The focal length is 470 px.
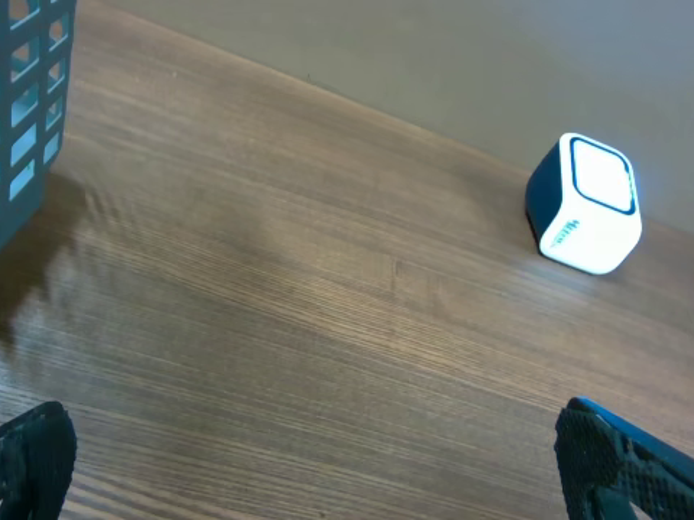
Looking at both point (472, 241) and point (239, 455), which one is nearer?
point (239, 455)

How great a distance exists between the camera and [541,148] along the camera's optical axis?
2.012ft

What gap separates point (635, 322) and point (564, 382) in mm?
150

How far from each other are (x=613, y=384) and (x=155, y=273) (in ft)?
1.157

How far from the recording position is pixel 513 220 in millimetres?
515

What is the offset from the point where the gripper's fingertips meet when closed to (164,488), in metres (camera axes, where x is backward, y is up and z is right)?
(-0.111, -0.070, -0.076)

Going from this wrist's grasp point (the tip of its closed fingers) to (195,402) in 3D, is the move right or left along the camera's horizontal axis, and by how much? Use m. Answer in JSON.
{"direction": "left", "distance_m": 0.072}

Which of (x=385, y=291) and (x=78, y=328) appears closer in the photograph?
(x=78, y=328)

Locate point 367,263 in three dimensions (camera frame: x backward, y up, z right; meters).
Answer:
(-0.373, -0.003, 0.016)

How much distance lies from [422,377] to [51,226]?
257 millimetres

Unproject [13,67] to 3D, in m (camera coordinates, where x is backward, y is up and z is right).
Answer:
(-0.206, 0.089, -0.154)

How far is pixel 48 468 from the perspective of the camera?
3.20 inches

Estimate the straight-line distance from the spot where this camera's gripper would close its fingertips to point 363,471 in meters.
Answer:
0.173

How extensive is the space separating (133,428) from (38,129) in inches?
6.31

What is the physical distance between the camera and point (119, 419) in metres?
0.219

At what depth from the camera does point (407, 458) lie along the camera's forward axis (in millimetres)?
264

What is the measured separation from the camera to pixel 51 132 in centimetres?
25.2

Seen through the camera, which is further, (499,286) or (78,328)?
(499,286)

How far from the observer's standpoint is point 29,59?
0.202 m

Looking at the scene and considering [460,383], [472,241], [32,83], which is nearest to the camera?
[32,83]

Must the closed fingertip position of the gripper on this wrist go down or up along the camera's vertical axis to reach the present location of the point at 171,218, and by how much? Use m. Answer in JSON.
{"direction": "up", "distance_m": 0.063}

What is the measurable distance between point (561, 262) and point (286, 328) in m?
0.317

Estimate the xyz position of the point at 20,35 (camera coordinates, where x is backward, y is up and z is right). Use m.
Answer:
(-0.183, 0.093, -0.134)

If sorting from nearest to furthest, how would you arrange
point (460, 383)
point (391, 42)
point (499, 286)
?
point (460, 383) < point (499, 286) < point (391, 42)

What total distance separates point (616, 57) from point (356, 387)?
0.492 metres

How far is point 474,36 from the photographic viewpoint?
0.535m

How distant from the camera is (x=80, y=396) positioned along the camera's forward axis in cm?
21.9
